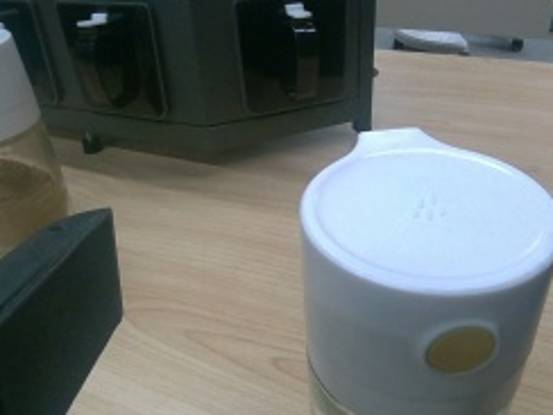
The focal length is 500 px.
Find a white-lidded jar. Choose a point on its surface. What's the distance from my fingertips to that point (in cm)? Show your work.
Where the fingertips would meet: at (332, 224), depth ≈ 11.2 cm
White-lidded jar: at (434, 234), depth ≈ 9.7 cm
Ahead = object depth - fingertip depth = 9.7 - 11.2 = -1.5 cm
Right of the fingertips ≈ 1.9 cm
Down from the fingertips ≈ 0.1 cm
Total distance = sqrt(ahead^2 + right^2 + down^2) = sqrt((-1.5)^2 + 1.9^2 + 0.1^2) = 2.4 cm
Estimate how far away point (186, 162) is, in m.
0.375
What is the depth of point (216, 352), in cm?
22.0
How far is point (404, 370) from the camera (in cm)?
9.7
